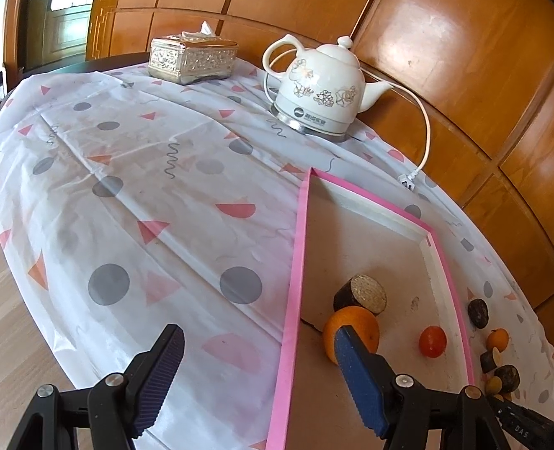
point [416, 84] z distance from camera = 40.8 centimetres
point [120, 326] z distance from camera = 12.5 centimetres
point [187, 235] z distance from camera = 18.9 centimetres
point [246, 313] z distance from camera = 16.1 centimetres
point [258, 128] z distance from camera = 36.4 centimetres
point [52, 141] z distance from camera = 21.1 centimetres
